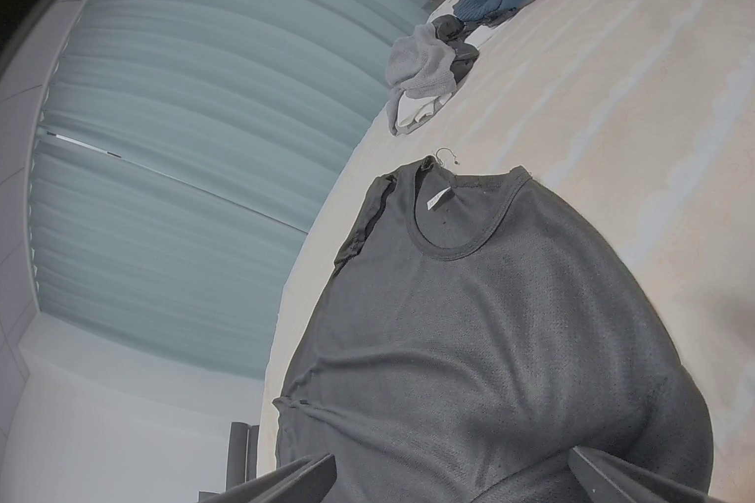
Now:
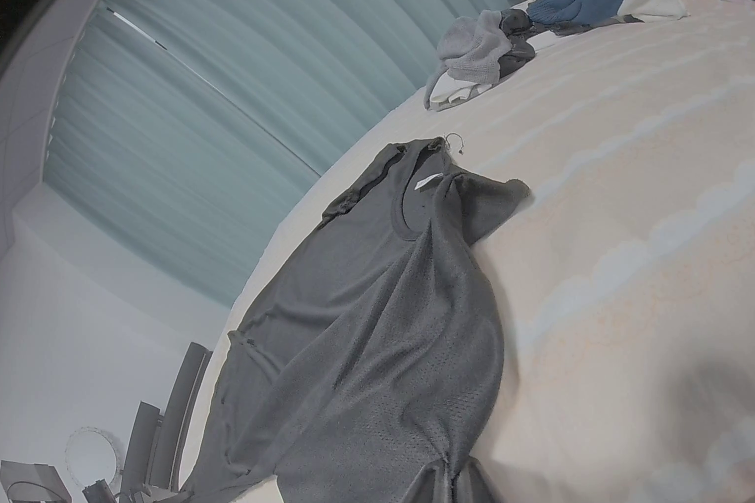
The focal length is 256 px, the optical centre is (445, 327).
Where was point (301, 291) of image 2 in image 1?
[342, 338]
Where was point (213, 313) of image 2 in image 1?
[247, 388]
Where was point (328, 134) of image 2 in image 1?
[302, 189]
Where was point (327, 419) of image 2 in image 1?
[428, 443]
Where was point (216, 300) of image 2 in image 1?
[246, 376]
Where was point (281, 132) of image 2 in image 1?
[258, 200]
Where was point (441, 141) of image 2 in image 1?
[431, 159]
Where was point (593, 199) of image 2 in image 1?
[606, 170]
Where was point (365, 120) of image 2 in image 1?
[332, 165]
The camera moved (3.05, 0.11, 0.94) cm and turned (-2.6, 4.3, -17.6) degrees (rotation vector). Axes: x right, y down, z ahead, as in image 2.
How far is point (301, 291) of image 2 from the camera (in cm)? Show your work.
Match in image 1: (342, 338)
Lens distortion: too large to triangulate
Depth by eye: about 29.5 cm
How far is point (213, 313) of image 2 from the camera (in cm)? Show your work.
Match in image 1: (247, 388)
Lens distortion: too large to triangulate
Depth by eye: about 193.9 cm
